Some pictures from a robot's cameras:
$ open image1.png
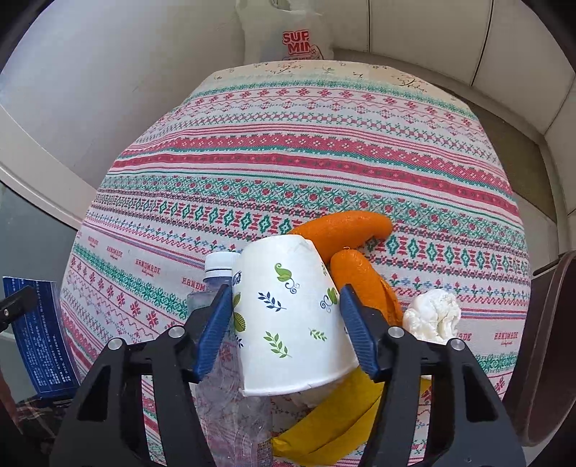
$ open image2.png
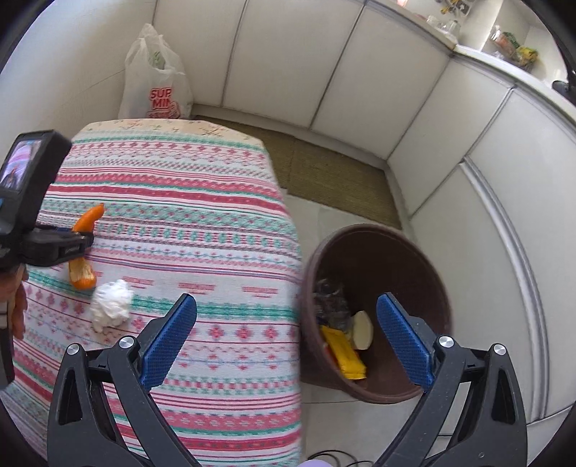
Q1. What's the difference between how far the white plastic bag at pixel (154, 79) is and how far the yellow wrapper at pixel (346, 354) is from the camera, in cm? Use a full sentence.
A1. The additional distance from the camera to the white plastic bag at pixel (154, 79), beyond the yellow wrapper at pixel (346, 354), is 16.8 centimeters.

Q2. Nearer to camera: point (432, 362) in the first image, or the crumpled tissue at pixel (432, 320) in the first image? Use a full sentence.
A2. Between point (432, 362) in the first image and the crumpled tissue at pixel (432, 320) in the first image, the one more in the foreground is point (432, 362) in the first image.

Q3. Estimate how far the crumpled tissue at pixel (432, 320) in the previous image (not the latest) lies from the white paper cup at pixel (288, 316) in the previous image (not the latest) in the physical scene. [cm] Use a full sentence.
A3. The direct distance between the white paper cup at pixel (288, 316) in the previous image (not the latest) and the crumpled tissue at pixel (432, 320) in the previous image (not the latest) works out to 9.7 centimeters.

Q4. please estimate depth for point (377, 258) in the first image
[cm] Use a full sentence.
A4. Point (377, 258) in the first image lies at roughly 16.5 centimeters from the camera.

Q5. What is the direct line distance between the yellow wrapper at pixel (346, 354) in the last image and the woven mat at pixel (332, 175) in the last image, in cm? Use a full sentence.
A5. The segment joining the yellow wrapper at pixel (346, 354) in the last image and the woven mat at pixel (332, 175) in the last image has a length of 70.8 centimeters.

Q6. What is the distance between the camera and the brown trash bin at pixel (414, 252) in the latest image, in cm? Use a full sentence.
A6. The distance from the camera to the brown trash bin at pixel (414, 252) in the latest image is 33.4 centimeters.

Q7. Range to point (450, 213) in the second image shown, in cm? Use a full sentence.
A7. The z-distance from the camera to point (450, 213) in the second image shown is 53.8 centimeters.

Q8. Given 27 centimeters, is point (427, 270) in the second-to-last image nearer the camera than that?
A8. Yes

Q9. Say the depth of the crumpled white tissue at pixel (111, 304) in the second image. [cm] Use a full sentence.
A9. The crumpled white tissue at pixel (111, 304) in the second image lies at roughly 15.8 centimeters from the camera.

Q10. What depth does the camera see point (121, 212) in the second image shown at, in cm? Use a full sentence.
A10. The photo places point (121, 212) in the second image shown at a depth of 24.7 centimeters.

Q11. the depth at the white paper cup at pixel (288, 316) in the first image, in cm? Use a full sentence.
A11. The distance from the camera to the white paper cup at pixel (288, 316) in the first image comes out to 9.8 centimeters.

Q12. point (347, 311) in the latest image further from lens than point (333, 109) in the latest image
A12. No

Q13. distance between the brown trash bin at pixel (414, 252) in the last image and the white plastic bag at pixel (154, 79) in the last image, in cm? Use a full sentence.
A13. The segment joining the brown trash bin at pixel (414, 252) in the last image and the white plastic bag at pixel (154, 79) in the last image has a length of 93.1 centimeters.

